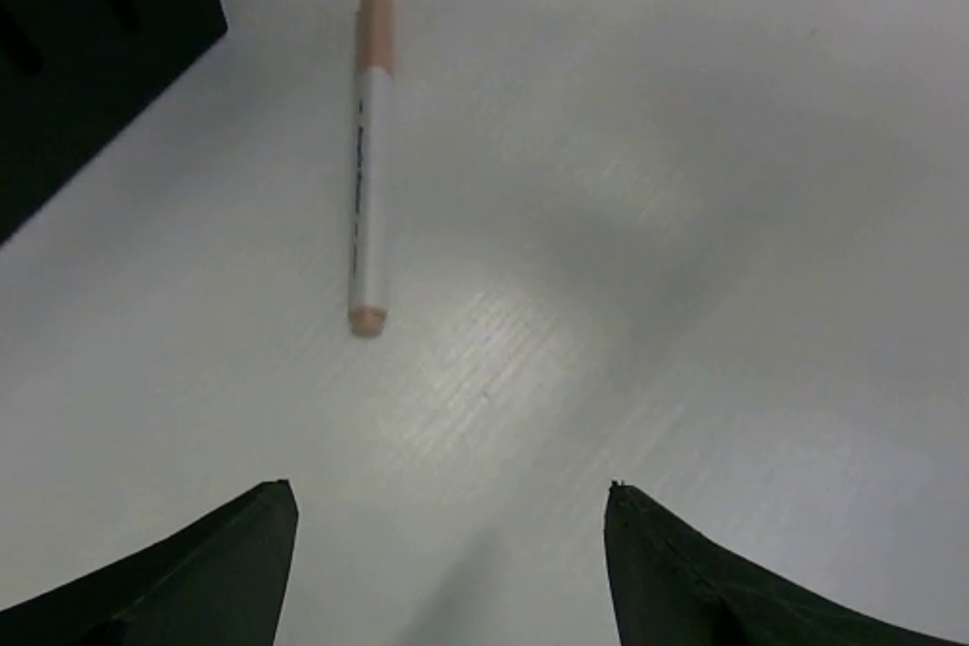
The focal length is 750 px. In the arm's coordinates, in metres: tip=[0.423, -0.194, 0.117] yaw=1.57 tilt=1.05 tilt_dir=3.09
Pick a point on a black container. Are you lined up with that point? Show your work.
Black container: pixel (8, 60)
Where the gripper would land, going straight down: (429, 520)
Error right in the picture ≈ -0.111 m
Error up in the picture ≈ 0.115 m
Picture right, in the arm's axes = (cos(yaw), sin(yaw)) = (cos(1.57), sin(1.57)) = (0.001, 1.000)
Picture up, in the arm's axes = (-sin(yaw), cos(yaw)) = (-1.000, 0.001)
Move = error right · picture right + error up · picture up = -0.111 · (0.001, 1.000) + 0.115 · (-1.000, 0.001) = (-0.115, -0.111) m
Target = tip + move = (0.423, -0.194) + (-0.115, -0.111) = (0.308, -0.305) m
Distance to move = √((-0.115)² + (-0.111)²) = 0.160 m
Lined up (within 0.02 m)? 0.160 ≥ 0.02, so no
